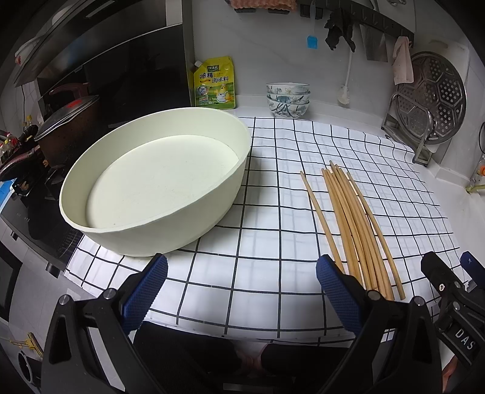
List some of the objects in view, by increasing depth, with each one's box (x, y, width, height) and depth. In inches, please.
- wooden stick: [334, 166, 60, 134], 6.0 in
- wooden stick: [330, 162, 57, 136], 6.3 in
- wooden stick: [333, 171, 45, 119], 6.6 in
- wooden stick: [300, 171, 45, 102], 7.6 in
- wooden stick: [336, 166, 43, 125], 8.7 in
- wooden stick: [323, 173, 34, 105], 8.7 in
- wooden stick: [327, 171, 45, 119], 10.0 in
- patterned ceramic bowl: [266, 82, 44, 13], 14.9 in
- patterned ceramic bowl: [267, 93, 43, 11], 15.6 in
- patterned ceramic bowl: [267, 98, 42, 21], 16.9 in
- yellow seasoning packet: [194, 56, 42, 53], 18.8 in

